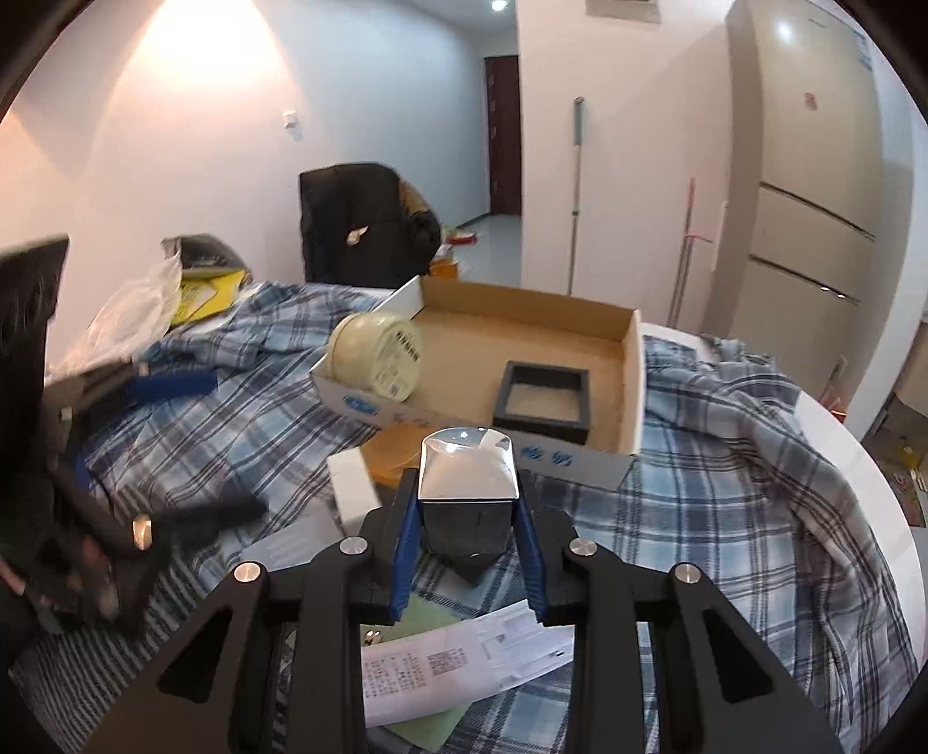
The breadth of the cream round jar is about 74 mm.
Looking through the camera, the shiny silver lid is about 107 mm away.
The picture puts the white block at a depth of 169 mm.
